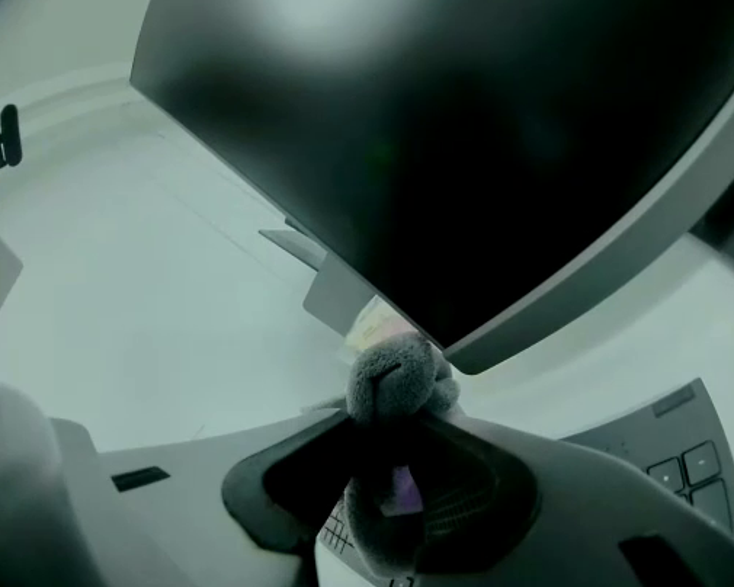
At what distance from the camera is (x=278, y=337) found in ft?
2.445

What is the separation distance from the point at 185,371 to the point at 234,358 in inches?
6.19

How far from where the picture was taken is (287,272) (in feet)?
3.029

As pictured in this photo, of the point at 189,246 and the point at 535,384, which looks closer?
the point at 535,384

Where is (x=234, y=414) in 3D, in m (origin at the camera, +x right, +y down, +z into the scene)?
(-0.387, 0.348, 0.540)

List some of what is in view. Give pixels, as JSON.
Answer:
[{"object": "cloth", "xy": [394, 382]}]

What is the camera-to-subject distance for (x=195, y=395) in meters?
0.514

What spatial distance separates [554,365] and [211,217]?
4.014 feet

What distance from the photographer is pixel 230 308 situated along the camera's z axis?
0.715 m

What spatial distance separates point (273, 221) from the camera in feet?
3.469

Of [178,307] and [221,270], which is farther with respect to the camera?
[221,270]

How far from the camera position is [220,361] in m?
0.605

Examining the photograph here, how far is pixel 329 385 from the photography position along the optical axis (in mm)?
732

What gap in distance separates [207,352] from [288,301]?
349mm

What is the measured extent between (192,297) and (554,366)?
933mm

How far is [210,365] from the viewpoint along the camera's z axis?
582 mm

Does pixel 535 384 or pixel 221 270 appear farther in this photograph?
pixel 221 270

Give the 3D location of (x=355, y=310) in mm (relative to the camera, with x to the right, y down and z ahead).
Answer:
(-26, 37, 487)
